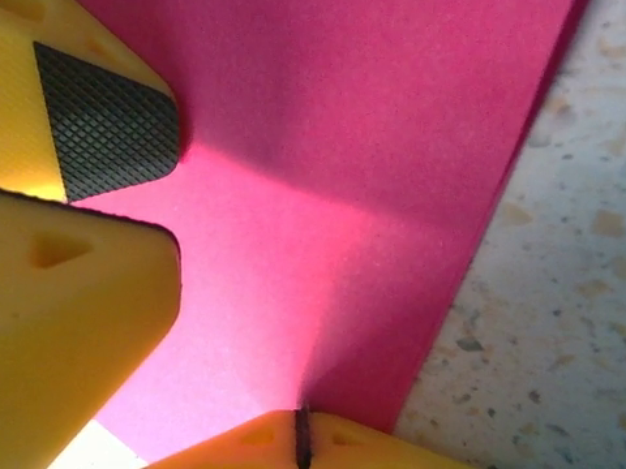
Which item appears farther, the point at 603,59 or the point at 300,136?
the point at 300,136

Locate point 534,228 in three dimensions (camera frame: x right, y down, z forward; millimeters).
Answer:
(25, -1, 58)

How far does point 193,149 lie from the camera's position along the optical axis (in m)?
0.085

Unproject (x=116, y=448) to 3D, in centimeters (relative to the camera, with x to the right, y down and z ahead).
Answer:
(-6.0, 6.5, 15.1)

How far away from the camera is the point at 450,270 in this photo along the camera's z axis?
0.065m

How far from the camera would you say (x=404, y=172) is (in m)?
0.064

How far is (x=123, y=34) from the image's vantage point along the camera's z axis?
8.6cm

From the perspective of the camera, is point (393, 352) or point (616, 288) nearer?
point (616, 288)

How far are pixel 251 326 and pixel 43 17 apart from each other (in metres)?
0.060

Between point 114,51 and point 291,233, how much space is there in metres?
0.041

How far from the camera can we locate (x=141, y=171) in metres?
0.087

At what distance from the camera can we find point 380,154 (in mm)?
65

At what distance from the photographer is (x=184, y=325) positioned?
10.4cm

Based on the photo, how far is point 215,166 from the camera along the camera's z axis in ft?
0.275

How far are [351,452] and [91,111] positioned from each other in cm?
6.4

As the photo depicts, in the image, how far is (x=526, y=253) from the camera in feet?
0.193

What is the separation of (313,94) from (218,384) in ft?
0.211

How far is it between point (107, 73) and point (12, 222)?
3.6 centimetres

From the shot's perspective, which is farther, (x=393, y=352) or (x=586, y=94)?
(x=393, y=352)

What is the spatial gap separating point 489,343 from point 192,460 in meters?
0.043

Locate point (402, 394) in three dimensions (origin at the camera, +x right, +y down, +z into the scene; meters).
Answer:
(0.013, 0.024, 0.076)
